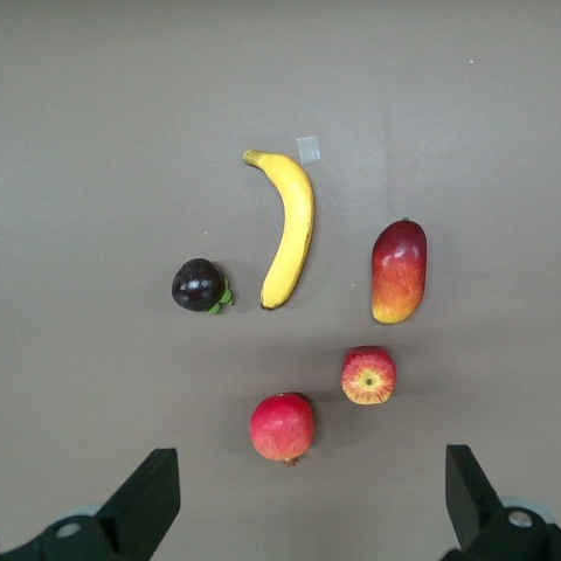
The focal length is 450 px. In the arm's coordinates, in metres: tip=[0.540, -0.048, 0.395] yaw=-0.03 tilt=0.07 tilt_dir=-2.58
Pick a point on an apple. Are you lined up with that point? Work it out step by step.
Apple: at (369, 373)
Going straight down, the gripper lands at: (353, 295)
Gap right in the picture ≈ 0.019 m
Gap up in the picture ≈ -0.080 m
Picture right, in the arm's axes = (cos(yaw), sin(yaw)) = (cos(-0.03), sin(-0.03)) = (1.000, -0.030)
Picture up, in the arm's axes = (-sin(yaw), cos(yaw)) = (0.030, 1.000)
Move = gap right · picture right + gap up · picture up = 0.019 · (1.000, -0.030) + (-0.080) · (0.030, 1.000) = (0.017, -0.081) m
Goal = tip + move = (0.540, -0.048) + (0.017, -0.081) = (0.557, -0.129) m
Length of the move = √(0.017² + (-0.081)²) = 0.083 m
Lined up (within 0.02 m)? 0.083 ≥ 0.02, so no
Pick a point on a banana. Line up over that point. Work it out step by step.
Banana: at (291, 181)
Going straight down, the gripper lands at: (353, 295)
Gap right in the picture ≈ -0.067 m
Gap up in the picture ≈ 0.137 m
Picture right, in the arm's axes = (cos(yaw), sin(yaw)) = (cos(-0.03), sin(-0.03)) = (1.000, -0.030)
Picture up, in the arm's axes = (-sin(yaw), cos(yaw)) = (0.030, 1.000)
Move = gap right · picture right + gap up · picture up = -0.067 · (1.000, -0.030) + 0.137 · (0.030, 1.000) = (-0.063, 0.139) m
Goal = tip + move = (0.540, -0.048) + (-0.063, 0.139) = (0.477, 0.091) m
Length of the move = √((-0.063)² + 0.139²) = 0.153 m
Lined up before moving (within 0.02 m)? 0.153 ≥ 0.02, so no
